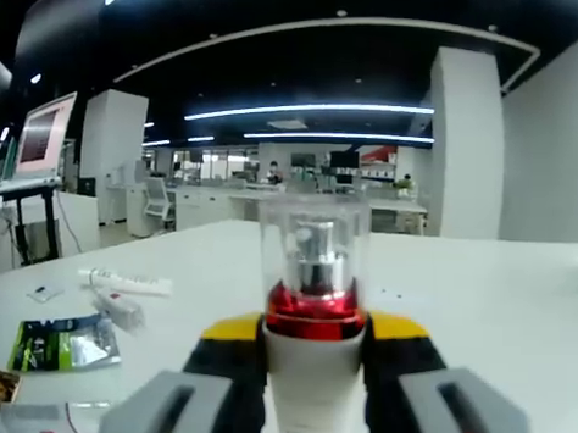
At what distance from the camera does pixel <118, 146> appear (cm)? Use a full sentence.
From the lens, pixel <118, 146> is about 382.8cm away.
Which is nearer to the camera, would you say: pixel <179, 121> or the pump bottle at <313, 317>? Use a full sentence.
The nearer to the camera, of pixel <179, 121> and the pump bottle at <313, 317>, is the pump bottle at <313, 317>.
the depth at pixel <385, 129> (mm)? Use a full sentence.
Pixel <385, 129> sits 4381mm from the camera.
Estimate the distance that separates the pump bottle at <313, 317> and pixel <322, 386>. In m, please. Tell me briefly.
Straight-line distance, the pump bottle at <313, 317> to pixel <322, 386>: 0.034m.
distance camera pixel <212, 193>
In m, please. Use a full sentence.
The z-distance from the camera to pixel <212, 193> is 2.868m.
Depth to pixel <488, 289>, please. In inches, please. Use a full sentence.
The estimated depth of pixel <488, 289> from the camera is 14.8in.
